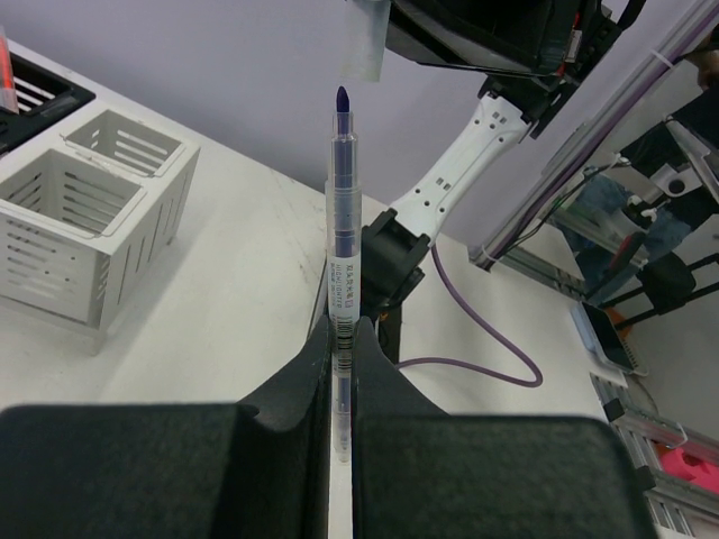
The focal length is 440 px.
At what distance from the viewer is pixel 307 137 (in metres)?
0.740

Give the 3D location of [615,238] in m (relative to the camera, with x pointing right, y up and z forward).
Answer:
(0.756, 0.104, 1.321)

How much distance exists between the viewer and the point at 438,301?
0.693 meters

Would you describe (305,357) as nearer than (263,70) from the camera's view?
Yes

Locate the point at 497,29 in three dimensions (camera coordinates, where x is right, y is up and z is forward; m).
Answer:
(0.043, 0.080, 0.142)

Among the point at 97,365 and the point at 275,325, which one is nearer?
the point at 97,365

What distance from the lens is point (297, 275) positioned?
0.584 metres

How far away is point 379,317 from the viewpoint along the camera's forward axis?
1.775ft

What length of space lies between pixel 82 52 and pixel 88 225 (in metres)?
0.451

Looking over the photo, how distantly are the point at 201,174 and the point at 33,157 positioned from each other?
0.304m

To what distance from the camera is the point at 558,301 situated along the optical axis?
90.8cm

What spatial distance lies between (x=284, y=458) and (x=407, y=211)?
1.469 ft

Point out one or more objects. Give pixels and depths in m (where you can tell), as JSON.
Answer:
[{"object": "clear pen", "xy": [343, 225]}, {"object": "cap", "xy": [367, 39], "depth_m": 0.097}]

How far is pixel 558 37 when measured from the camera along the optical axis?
5.62 inches

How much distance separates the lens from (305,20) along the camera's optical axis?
63.3 cm

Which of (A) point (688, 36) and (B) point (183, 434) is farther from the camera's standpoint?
(A) point (688, 36)

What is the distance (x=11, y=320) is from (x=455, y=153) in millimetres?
454

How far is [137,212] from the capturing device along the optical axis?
1.148ft
